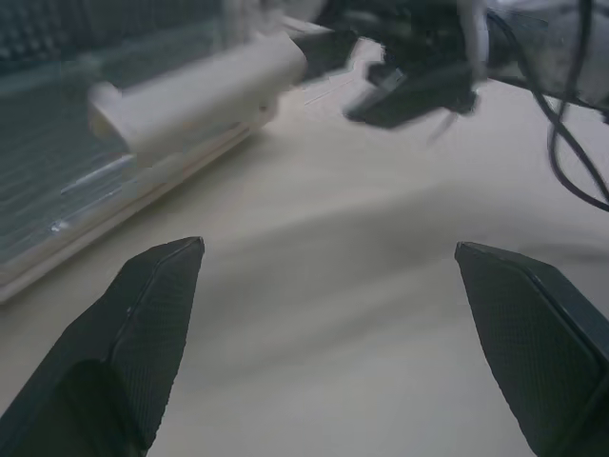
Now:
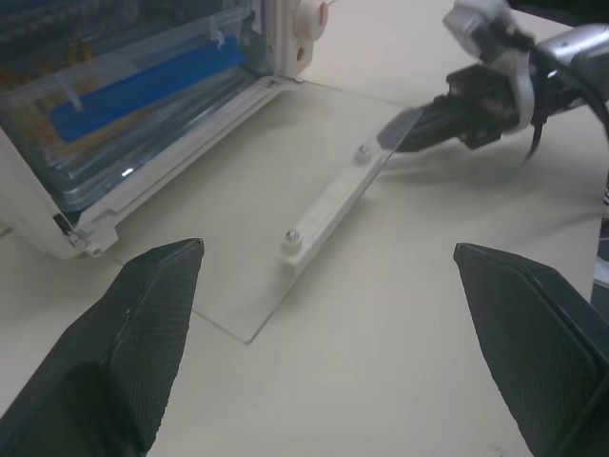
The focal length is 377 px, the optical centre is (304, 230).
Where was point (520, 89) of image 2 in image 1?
moved
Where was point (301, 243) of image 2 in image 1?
moved
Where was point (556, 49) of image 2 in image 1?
moved
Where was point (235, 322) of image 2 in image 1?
hidden
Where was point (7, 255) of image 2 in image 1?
out of view
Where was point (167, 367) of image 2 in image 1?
on the gripper
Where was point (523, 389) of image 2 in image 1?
on the gripper
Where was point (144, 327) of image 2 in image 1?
on the gripper
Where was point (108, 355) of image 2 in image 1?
on the gripper
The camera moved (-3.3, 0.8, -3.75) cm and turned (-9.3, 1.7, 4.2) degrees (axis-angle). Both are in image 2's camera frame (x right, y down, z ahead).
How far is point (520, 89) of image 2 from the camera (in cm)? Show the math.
Same point in image 1: it moved, so can't triangulate
Estimated depth ≈ 27.5 cm
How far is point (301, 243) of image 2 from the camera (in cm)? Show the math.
Same point in image 1: it moved, so can't triangulate
Estimated depth ≈ 24.8 cm
